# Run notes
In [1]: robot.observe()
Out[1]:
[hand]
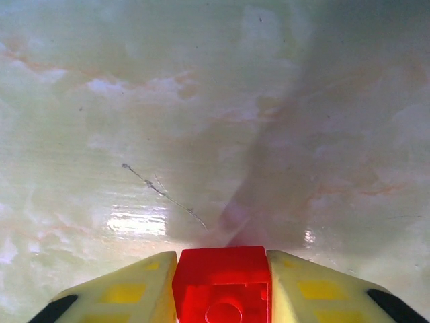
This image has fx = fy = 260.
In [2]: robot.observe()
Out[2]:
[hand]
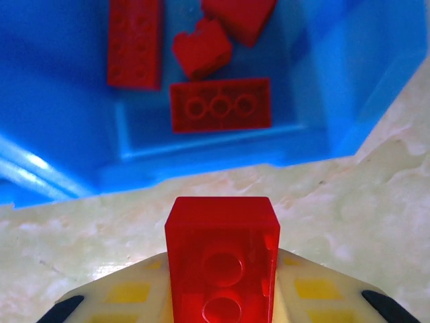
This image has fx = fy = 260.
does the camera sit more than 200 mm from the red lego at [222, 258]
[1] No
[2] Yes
[1]
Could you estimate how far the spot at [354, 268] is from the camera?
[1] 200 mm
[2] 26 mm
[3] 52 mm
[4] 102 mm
[1]
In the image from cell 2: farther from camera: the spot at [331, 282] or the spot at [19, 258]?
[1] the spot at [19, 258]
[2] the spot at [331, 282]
[1]
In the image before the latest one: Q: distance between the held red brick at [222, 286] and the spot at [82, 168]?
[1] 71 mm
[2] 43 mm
[1]
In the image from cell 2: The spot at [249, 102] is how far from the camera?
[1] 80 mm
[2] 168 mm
[2]
